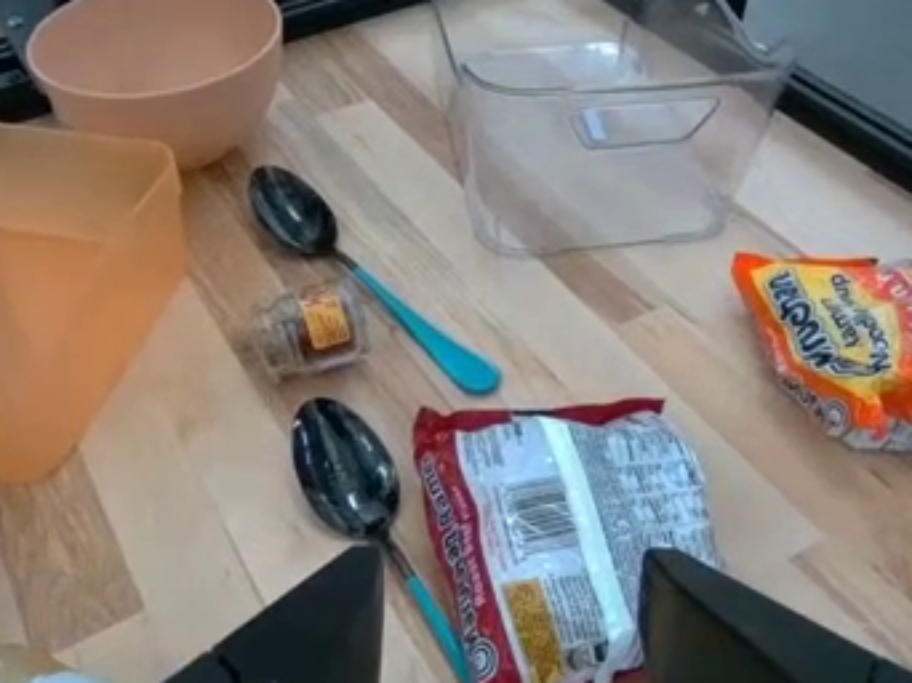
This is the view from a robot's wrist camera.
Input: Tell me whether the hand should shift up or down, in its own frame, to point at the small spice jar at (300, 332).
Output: down
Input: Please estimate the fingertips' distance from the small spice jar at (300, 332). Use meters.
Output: 0.320 m
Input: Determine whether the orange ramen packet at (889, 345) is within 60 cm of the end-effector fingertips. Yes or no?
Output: yes
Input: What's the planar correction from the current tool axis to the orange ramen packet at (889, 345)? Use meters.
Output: 0.189 m right and 0.041 m down
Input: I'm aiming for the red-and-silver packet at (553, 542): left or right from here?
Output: right
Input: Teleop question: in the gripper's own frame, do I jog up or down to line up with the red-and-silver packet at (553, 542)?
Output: down
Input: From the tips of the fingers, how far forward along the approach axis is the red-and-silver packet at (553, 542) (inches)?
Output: 7.6 in
